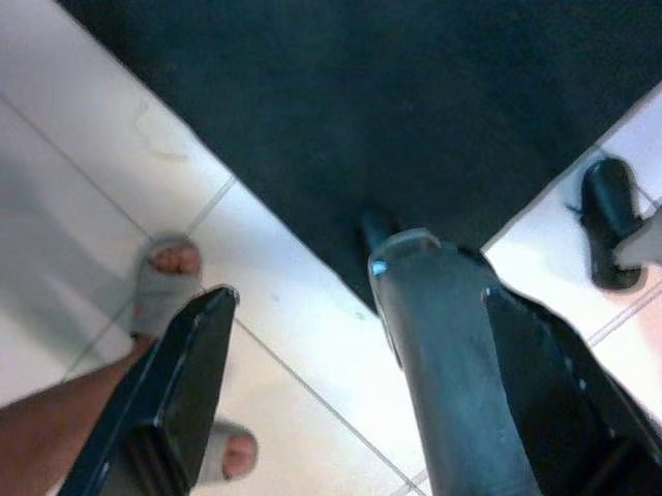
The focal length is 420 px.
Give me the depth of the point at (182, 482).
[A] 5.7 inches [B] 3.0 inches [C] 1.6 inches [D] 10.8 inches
[B]
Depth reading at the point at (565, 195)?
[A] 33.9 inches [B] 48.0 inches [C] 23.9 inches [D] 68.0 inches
[C]
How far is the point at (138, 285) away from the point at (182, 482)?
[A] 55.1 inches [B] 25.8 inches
[B]
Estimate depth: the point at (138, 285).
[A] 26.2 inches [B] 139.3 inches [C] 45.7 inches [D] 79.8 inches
[A]
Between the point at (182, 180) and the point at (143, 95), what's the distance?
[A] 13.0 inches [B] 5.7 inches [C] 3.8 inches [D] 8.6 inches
[B]
